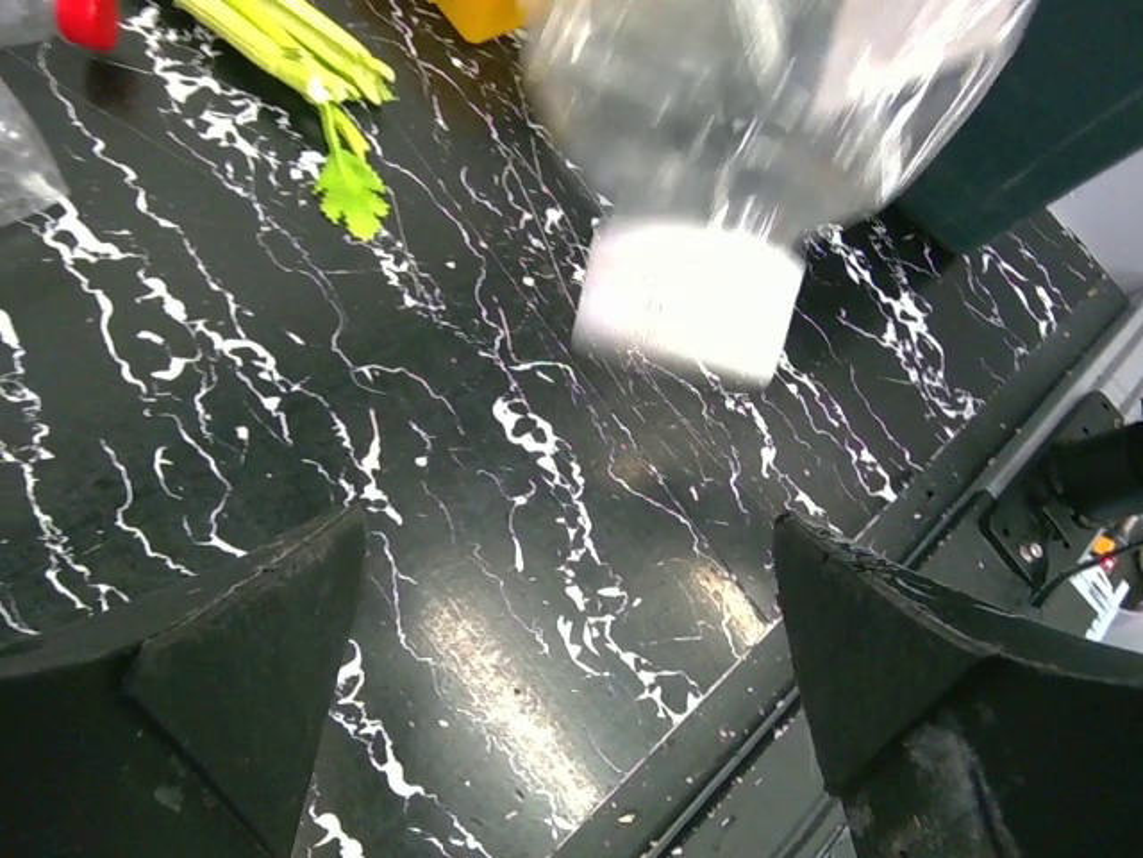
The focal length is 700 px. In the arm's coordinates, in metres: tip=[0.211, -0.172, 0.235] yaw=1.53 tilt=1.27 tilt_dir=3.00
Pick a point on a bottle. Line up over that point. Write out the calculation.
Bottle: at (90, 31)
Spot straight below the gripper: (426, 636)
Offset right in the picture ≈ -0.210 m
Offset up in the picture ≈ 0.297 m
Picture right, in the arm's axes = (cos(yaw), sin(yaw)) = (cos(1.53), sin(1.53)) = (0.041, 0.999)
Picture up, in the arm's axes = (-sin(yaw), cos(yaw)) = (-0.999, 0.041)
Move = offset right × picture right + offset up × picture up = -0.210 × (0.041, 0.999) + 0.297 × (-0.999, 0.041) = (-0.305, -0.198) m
New position = tip + move = (0.211, -0.172) + (-0.305, -0.198) = (-0.094, -0.370) m
Distance to move = √((-0.305)² + (-0.198)²) = 0.364 m
Lined up already (within 0.02 m)? 0.364 ≥ 0.02, so no
